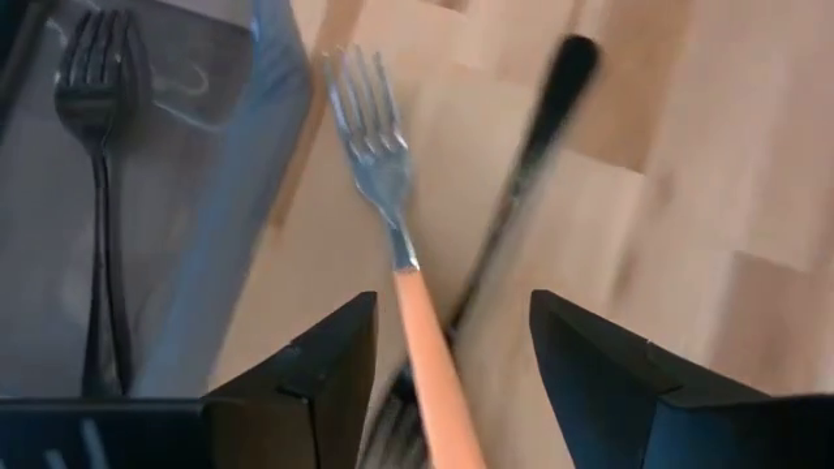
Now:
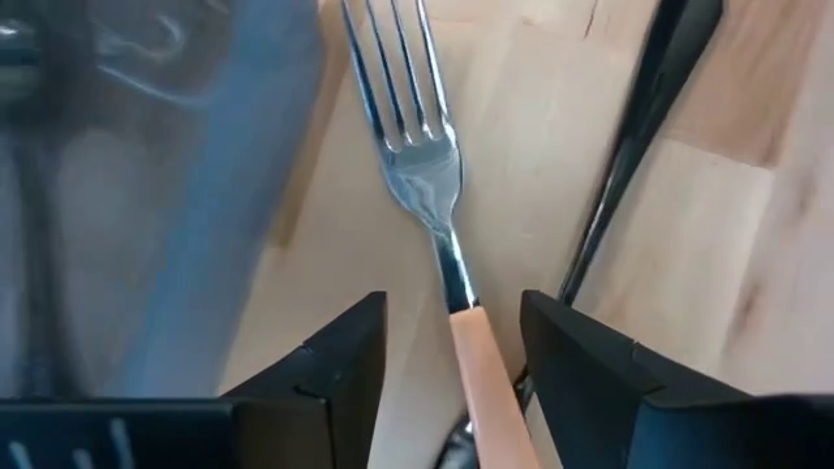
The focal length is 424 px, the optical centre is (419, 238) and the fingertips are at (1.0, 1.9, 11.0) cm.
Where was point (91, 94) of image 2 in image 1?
[146, 121]
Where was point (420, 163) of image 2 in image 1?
[378, 166]
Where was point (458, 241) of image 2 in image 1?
[404, 222]
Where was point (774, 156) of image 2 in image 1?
[643, 166]
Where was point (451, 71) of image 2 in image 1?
[403, 101]
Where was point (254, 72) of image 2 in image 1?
[261, 105]
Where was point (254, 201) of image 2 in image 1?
[258, 194]
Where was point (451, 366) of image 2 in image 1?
[397, 314]
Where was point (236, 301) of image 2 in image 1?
[242, 268]
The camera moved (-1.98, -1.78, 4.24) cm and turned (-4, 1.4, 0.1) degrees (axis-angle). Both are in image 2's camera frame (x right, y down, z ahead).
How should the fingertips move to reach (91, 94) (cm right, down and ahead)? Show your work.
Same point in image 1: (146, 121)
Lens distortion: small
Without the rotation = (146, 121) rotated by (4, -1.4, -0.1) degrees = (125, 87)
Shift in x = 125 − 91 = 34 px
Pixels from centre = 125 − 419 = -294 px
Depth = (focal length × move right − pixels from centre × move ahead) ÷ shift = (424 × (-1.98) − (-294) × 4.24) ÷ 34 = (-839.52 − (-1246.56)) ÷ 34 = 407.04 ÷ 34 = 12.0 cm
Right of the camera ≈ -9.4 cm
Down from the camera ≈ -4.2 cm
From the fingertips = (right, down, depth) − fingertips = (-9.4, -4.2, 12.0) − (1.0, 1.9, 11.0) = (-10.4, -6.1, 1.0) cm
Is that point where the fingertips would close? no
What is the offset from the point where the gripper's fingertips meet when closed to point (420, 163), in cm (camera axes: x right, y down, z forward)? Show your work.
Same point in image 1: (378, 166)
Lens distortion: small
Without the rotation = (378, 166) rotated by (4, -1.4, -0.1) degrees = (367, 135)
Shift in x = 367 − 420 = -53 px
Pixels from centre = 367 − 419 = -52 px
Depth = (focal length × move right − pixels from centre × move ahead) ÷ shift = (424 × (-1.98) − (-52) × 4.24) ÷ (-53) = (-839.52 − (-220.48)) ÷ (-53) = -619.04 ÷ (-53) = 11.7 cm
Right of the camera = (x − centre x) × depth ÷ focal length = (420 − 419) × 11.7 ÷ 424 = 0.0 cm
Down from the camera = (y − centre y) × depth ÷ focal length = (163 − 238) × 11.7 ÷ 424 = -2.1 cm
From the fingertips = (right, down, depth) − fingertips = (0.0, -2.1, 11.7) − (1.0, 1.9, 11.0) = (-1.0, -4.0, 0.7) cm
Is that point where the fingertips would close? no
